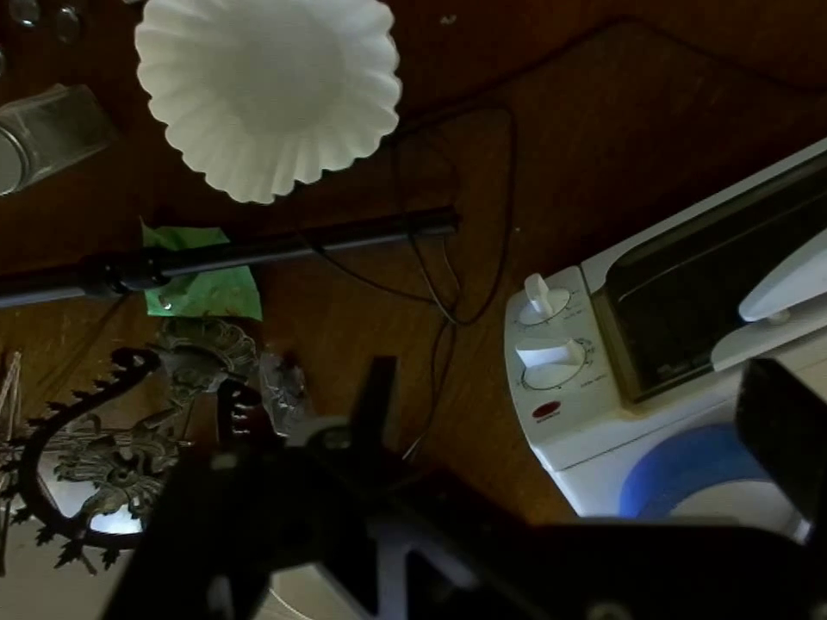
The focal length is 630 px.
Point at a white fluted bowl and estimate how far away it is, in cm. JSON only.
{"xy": [264, 71], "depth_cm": 42.9}
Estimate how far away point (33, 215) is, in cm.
49.3
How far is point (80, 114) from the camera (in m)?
0.426
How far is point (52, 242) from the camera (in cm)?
50.3
